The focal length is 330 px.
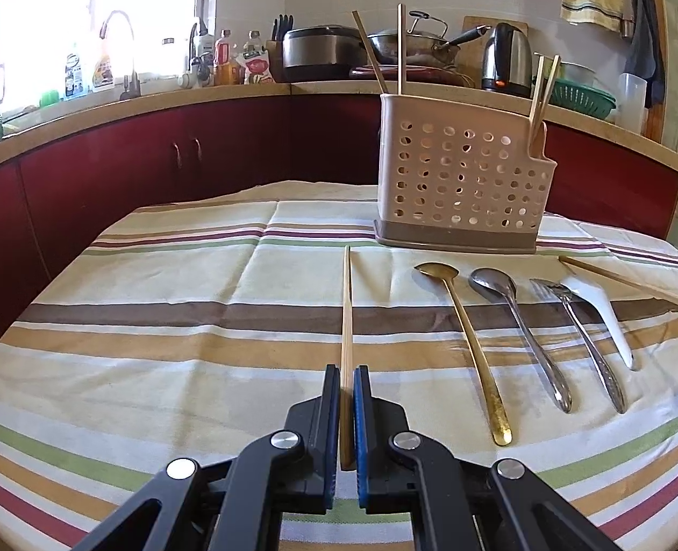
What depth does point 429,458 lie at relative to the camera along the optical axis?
6.7 centimetres

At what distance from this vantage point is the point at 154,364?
0.589 ft

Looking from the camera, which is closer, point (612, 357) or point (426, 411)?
point (426, 411)

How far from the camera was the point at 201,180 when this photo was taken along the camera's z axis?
0.752 metres

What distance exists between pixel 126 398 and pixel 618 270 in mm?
487

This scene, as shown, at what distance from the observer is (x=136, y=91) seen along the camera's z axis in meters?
0.847

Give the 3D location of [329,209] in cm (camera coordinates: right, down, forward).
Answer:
(-1.1, -8.0, 39.8)

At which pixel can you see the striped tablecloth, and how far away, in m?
[158, 323], 0.212 m

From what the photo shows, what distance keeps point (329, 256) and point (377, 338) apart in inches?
4.44

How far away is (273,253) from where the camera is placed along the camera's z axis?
0.302m

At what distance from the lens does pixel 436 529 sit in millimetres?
45

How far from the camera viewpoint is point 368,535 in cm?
10.2

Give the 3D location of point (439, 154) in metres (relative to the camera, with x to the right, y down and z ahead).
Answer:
(0.088, -0.108, 0.271)

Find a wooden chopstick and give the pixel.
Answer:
(345, 317)

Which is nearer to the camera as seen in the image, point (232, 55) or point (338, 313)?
point (338, 313)

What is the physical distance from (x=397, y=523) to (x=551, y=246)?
359 mm

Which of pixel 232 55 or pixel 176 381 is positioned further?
pixel 232 55

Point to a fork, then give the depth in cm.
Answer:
(602, 372), 16.7 cm

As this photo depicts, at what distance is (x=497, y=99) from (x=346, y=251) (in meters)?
0.574

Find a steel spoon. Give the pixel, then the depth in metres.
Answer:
(520,329), 0.213 metres

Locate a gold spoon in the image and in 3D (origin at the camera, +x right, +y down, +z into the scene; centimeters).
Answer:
(484, 372), at (8.5, 5.5, 17.3)

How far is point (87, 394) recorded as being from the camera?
0.151 m

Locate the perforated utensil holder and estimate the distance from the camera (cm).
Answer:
(460, 184), 28.3 cm
